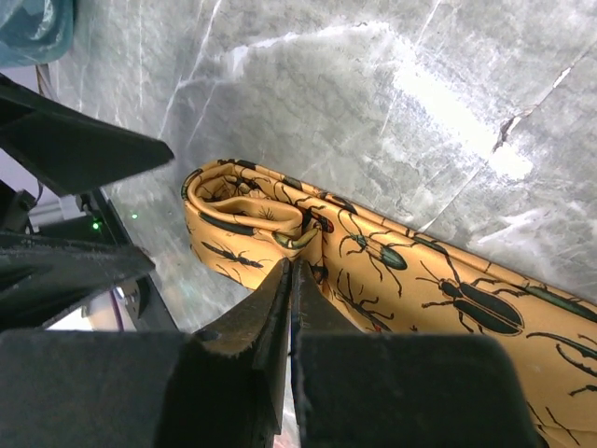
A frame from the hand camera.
<question>How far away from the viewer does the long mustard-gold fabric necktie at (390, 277) sit in millimetres? No need to be exact. Answer in a sentence.</question>
<answer>In camera coordinates, the long mustard-gold fabric necktie at (390, 277) has a depth of 125 millimeters.</answer>
<question>For alignment with the long mustard-gold fabric necktie at (390, 277), is a rightward move of the end effector required?</question>
<answer>Yes</answer>
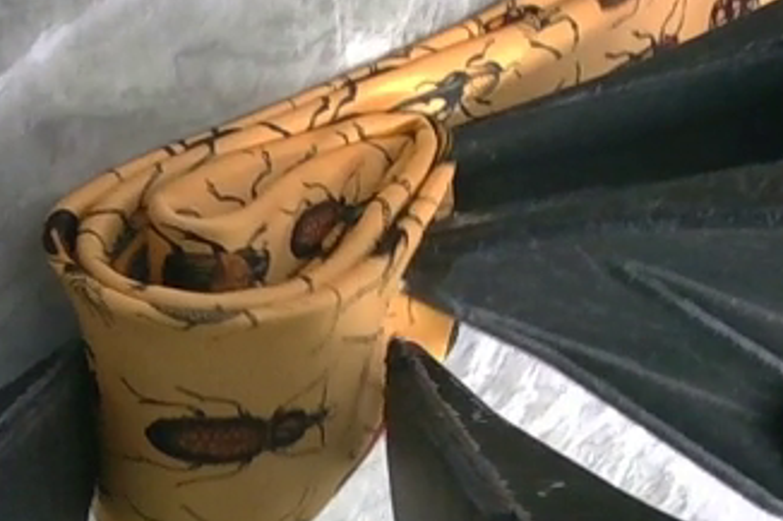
<question>How far away from the viewer does the long mustard-gold fabric necktie at (229, 265) sit in millimetres? No need to be exact. Answer in a sentence.</question>
<answer>In camera coordinates, the long mustard-gold fabric necktie at (229, 265) has a depth of 135 millimeters.</answer>
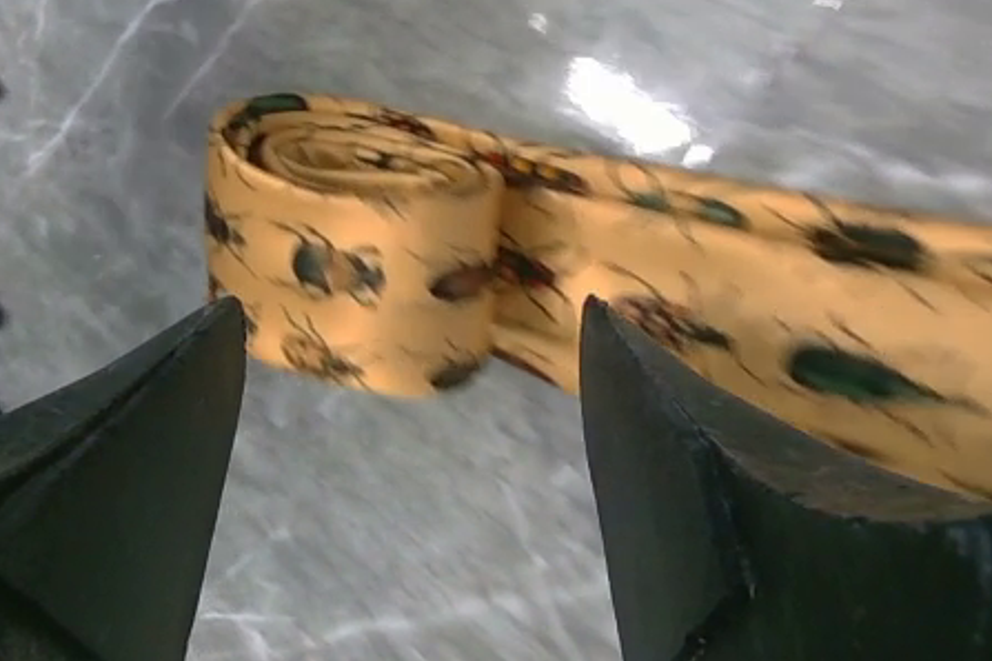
<question>How far away from the viewer does the long mustard-gold fabric necktie at (393, 249) sit in millimetres? No need to be exact. Answer in a sentence.</question>
<answer>In camera coordinates, the long mustard-gold fabric necktie at (393, 249) has a depth of 172 millimeters.</answer>
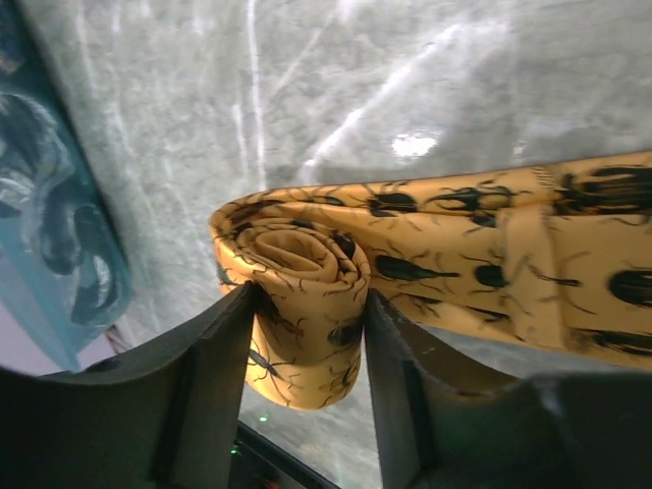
<question>How far away from the viewer does the long mustard-gold fabric necktie at (533, 257) sit in millimetres? No need to be exact. Answer in a sentence.</question>
<answer>In camera coordinates, the long mustard-gold fabric necktie at (533, 257) has a depth of 108 millimeters.</answer>
